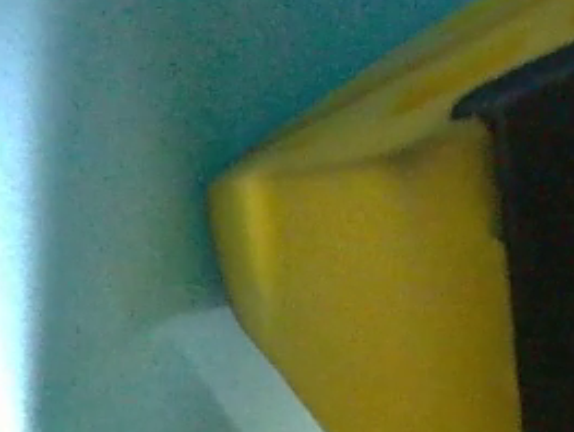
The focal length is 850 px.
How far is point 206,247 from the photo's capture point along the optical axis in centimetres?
7.8

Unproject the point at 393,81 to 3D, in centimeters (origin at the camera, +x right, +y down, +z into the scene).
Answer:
(0.8, -1.0, 6.7)

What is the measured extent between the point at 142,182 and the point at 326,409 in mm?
25

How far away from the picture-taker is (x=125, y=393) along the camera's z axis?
0.075m

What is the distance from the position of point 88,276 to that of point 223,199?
13 millimetres

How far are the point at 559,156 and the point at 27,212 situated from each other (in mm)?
44

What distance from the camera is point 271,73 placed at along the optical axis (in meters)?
0.079

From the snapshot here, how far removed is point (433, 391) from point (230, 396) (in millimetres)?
34

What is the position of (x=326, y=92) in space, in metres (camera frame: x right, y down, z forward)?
(0.004, -0.012, 0.083)

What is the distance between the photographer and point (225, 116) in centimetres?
7.7

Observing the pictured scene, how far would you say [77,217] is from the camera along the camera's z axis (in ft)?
0.233

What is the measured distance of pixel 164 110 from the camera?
7.4 cm

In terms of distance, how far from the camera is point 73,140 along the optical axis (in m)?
0.070

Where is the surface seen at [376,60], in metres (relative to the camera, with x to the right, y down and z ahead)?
(0.009, -0.015, 0.086)

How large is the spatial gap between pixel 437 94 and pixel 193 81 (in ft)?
0.094

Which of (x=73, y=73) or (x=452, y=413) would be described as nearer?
(x=452, y=413)

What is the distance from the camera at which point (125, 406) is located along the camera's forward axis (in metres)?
0.075

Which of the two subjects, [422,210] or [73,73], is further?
[73,73]

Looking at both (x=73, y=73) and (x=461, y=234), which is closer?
(x=461, y=234)

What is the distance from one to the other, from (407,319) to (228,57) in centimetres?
3.6

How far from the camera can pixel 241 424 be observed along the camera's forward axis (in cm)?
8.2
